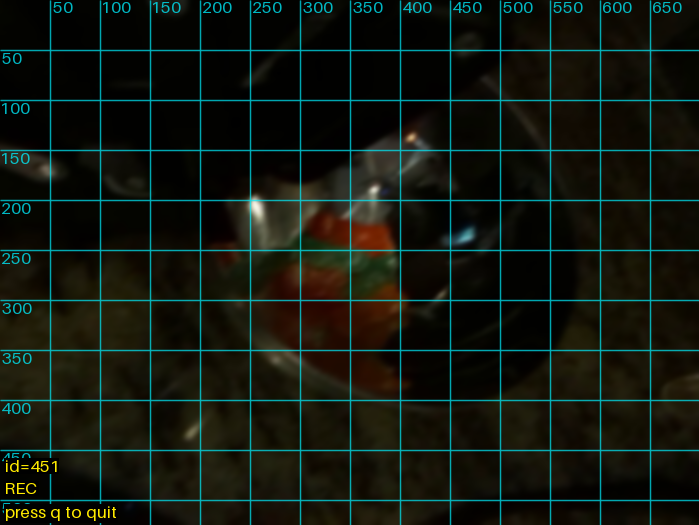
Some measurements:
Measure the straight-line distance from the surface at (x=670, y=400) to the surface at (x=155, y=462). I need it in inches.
Close to 9.9 inches.
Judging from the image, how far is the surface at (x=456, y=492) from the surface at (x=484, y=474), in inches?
Around 0.6 inches.
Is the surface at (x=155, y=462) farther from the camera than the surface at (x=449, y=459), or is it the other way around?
The surface at (x=449, y=459), it's more distant.
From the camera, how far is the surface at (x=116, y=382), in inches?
6.8 inches, roughly.
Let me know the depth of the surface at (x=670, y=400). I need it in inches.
Around 11.1 inches.
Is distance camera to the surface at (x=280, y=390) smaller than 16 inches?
yes
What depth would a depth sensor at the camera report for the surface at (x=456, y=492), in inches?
I'd say 8.3 inches.
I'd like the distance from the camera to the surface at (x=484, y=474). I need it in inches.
I'd estimate 8.7 inches.
